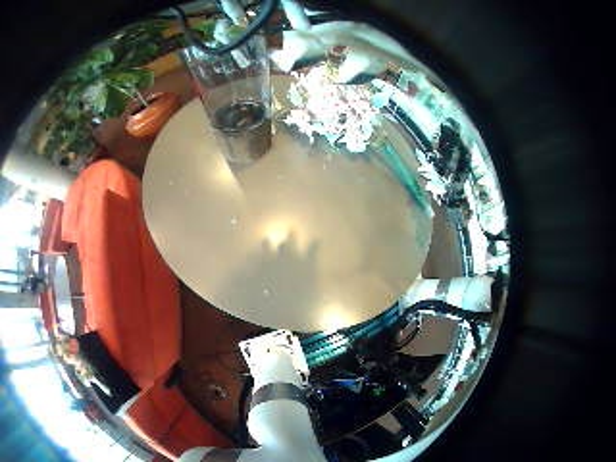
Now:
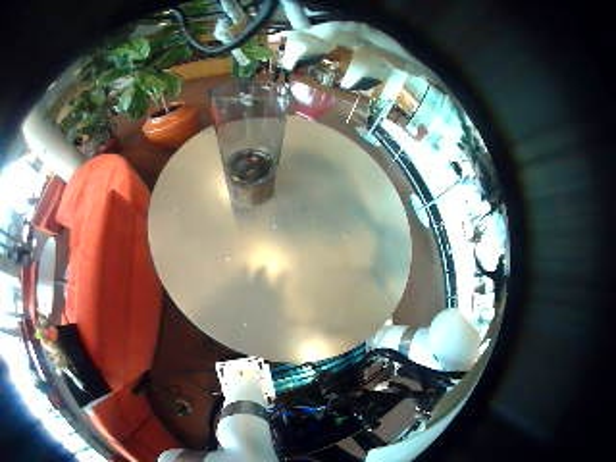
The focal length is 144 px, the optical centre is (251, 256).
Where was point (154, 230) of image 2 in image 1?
[152, 211]
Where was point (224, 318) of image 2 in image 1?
[242, 291]
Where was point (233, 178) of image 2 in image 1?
[224, 129]
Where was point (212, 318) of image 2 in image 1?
[229, 293]
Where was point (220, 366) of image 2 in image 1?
[245, 346]
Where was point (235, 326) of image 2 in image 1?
[256, 298]
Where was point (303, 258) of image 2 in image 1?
[321, 211]
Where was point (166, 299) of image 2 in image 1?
[183, 287]
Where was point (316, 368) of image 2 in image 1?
[349, 335]
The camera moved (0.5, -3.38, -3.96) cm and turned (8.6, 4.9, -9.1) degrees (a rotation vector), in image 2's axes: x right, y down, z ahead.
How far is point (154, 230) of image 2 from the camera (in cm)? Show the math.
In image 1: (152, 211)
Lens distortion: too large to triangulate
Estimated depth ≈ 33.7 cm
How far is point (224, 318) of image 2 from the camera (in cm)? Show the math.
In image 1: (242, 291)
Lens distortion: small
Without the rotation = (242, 291) rotated by (-8.6, -4.9, 9.1) degrees = (221, 312)
Shift in y = 312 − 318 = -6 px, too small to triangulate
Estimated depth ≈ 29.4 cm
